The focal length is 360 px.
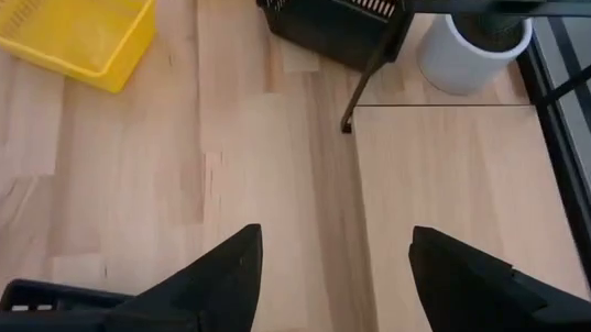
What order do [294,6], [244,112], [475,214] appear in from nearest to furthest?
[475,214] → [244,112] → [294,6]

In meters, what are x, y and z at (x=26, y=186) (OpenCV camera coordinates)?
(-0.253, 0.019, 0.343)

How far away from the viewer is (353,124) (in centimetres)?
34.7

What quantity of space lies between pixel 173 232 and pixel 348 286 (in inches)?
6.82

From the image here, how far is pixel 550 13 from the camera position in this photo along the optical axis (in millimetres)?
229

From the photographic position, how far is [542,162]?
0.346 metres

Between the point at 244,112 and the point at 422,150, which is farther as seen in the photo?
the point at 244,112

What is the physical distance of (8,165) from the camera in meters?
0.348

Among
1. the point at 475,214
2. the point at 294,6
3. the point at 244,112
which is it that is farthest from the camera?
the point at 294,6

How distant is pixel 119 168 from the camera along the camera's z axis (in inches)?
14.00

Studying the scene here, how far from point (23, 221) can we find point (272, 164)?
0.770ft

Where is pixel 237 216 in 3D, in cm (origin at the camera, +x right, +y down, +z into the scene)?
(-5.6, 4.9, 34.9)

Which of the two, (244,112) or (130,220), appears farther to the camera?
(244,112)

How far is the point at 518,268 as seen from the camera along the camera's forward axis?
31.2 centimetres

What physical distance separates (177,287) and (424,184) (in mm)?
299

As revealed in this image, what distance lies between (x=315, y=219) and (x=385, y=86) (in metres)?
0.178

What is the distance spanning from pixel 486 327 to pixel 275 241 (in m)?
0.285

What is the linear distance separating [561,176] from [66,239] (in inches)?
19.29

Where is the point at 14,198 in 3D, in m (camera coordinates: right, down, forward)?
(-0.261, 0.030, 0.338)

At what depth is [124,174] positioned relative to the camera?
354 millimetres

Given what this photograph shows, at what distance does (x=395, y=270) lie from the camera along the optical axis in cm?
30.3

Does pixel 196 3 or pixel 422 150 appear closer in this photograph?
pixel 422 150

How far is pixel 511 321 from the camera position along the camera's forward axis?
61 millimetres
